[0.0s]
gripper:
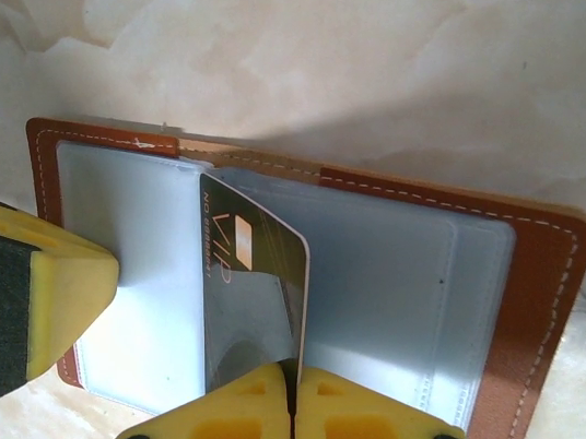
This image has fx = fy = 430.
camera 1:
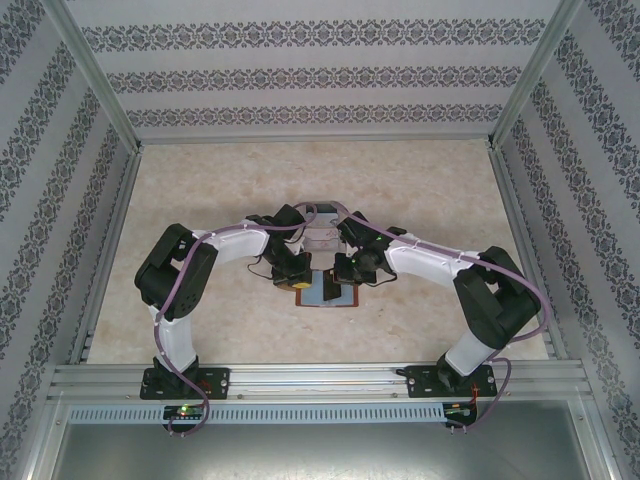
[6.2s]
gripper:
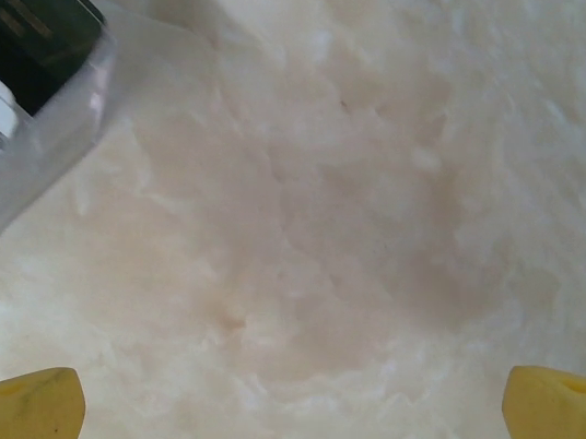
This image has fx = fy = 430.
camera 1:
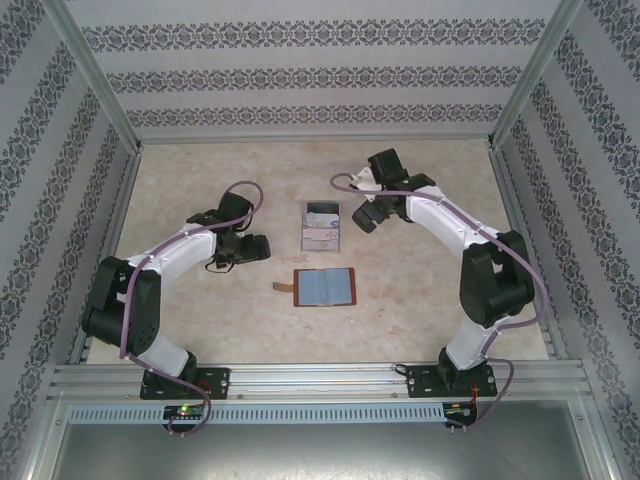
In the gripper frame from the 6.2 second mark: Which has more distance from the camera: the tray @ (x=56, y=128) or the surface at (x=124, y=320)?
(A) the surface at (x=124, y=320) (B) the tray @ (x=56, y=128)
(A) the surface at (x=124, y=320)
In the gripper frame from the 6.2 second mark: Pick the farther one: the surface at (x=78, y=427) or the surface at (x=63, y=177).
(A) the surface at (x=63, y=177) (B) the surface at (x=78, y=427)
(A) the surface at (x=63, y=177)
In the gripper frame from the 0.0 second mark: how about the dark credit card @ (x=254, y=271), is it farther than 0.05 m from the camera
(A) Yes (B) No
(A) Yes
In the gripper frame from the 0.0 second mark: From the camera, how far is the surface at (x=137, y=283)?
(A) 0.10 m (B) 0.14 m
(B) 0.14 m
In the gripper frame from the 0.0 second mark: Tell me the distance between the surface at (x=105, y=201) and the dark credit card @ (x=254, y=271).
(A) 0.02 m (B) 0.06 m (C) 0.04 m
(B) 0.06 m
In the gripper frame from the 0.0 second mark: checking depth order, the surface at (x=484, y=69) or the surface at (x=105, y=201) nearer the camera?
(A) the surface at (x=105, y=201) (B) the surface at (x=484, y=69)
(B) the surface at (x=484, y=69)
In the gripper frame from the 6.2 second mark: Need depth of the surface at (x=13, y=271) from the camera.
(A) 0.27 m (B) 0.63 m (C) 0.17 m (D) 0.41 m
(C) 0.17 m
